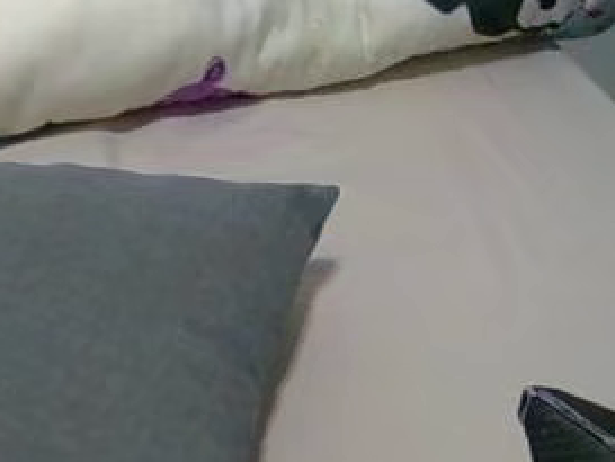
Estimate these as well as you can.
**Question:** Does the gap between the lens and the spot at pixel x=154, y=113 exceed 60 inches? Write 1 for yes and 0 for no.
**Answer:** 0

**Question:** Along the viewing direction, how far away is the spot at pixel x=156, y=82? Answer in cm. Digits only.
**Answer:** 72.1

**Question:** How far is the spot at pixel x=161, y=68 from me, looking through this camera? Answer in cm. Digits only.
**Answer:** 71.5

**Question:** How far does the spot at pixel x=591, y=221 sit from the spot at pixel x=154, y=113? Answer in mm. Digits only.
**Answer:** 350

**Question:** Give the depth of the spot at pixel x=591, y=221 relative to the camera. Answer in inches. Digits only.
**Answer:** 27.1

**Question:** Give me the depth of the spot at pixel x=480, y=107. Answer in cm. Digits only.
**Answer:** 78.4

